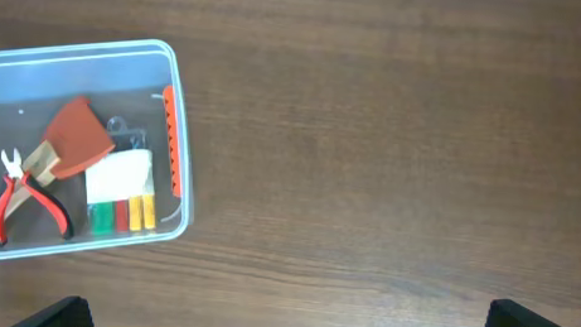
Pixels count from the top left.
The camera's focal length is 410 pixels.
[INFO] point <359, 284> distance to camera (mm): 455
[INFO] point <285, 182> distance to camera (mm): 467
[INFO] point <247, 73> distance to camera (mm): 483
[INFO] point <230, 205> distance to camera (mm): 460
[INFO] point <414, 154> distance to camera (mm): 480
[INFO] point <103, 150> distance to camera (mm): 414
